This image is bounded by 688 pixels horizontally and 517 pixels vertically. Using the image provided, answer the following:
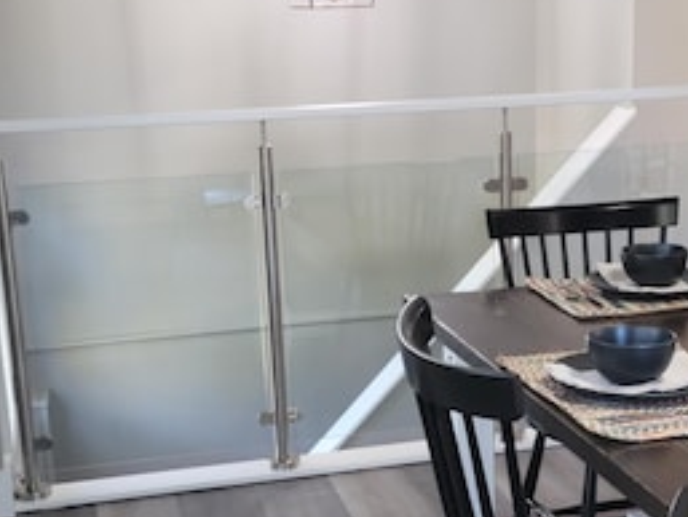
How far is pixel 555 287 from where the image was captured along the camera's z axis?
2575mm

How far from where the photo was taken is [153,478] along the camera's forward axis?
151 inches

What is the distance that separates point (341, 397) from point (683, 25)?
2148 millimetres

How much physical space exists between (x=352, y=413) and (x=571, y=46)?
2449mm

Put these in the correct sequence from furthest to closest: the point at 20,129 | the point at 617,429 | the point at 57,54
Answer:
the point at 57,54 → the point at 20,129 → the point at 617,429

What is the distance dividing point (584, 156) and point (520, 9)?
2.19 meters

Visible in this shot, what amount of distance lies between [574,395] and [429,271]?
2.21 m

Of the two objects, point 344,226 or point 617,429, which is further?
point 344,226

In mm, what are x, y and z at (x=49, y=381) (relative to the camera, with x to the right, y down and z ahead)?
(-833, 352, 3777)

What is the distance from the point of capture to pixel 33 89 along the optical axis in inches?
228

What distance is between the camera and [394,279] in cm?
406

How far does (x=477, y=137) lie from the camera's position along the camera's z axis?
6.38m

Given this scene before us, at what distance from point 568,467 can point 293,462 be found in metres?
0.83

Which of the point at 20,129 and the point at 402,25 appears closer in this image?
the point at 20,129

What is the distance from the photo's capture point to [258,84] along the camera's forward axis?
236 inches

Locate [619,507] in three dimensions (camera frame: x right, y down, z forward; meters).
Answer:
(0.56, 0.50, 2.61)

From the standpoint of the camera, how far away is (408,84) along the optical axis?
615 cm

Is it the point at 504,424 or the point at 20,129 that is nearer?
the point at 504,424

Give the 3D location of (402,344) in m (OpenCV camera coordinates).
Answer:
(0.09, 0.13, 1.93)

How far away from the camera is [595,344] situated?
1903 mm

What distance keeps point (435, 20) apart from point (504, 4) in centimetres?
33

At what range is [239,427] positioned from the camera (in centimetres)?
396

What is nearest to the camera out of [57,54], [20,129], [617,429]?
[617,429]
